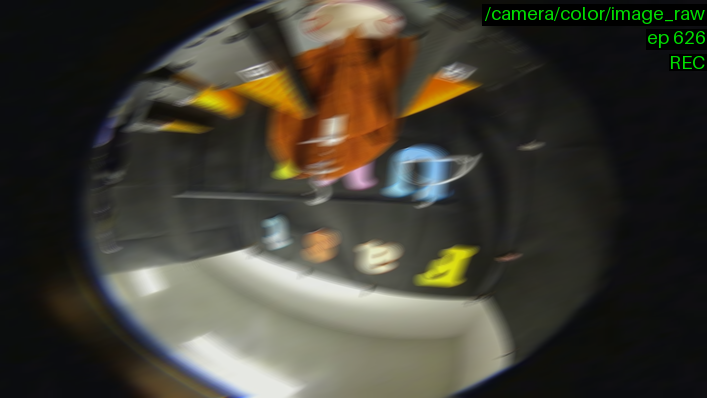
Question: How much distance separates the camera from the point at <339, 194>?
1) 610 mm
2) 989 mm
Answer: 2)

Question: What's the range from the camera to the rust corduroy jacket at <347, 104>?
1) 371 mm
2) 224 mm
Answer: 1)

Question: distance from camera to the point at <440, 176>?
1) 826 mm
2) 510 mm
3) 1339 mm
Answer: 1)

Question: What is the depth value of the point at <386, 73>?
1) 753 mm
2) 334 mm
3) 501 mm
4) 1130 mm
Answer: 2)

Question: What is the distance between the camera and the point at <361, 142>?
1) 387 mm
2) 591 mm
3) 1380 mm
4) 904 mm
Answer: 1)

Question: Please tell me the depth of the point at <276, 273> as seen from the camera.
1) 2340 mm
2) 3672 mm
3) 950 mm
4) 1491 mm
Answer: 4)

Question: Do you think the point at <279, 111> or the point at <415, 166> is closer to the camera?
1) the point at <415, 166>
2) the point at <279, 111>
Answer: 2)

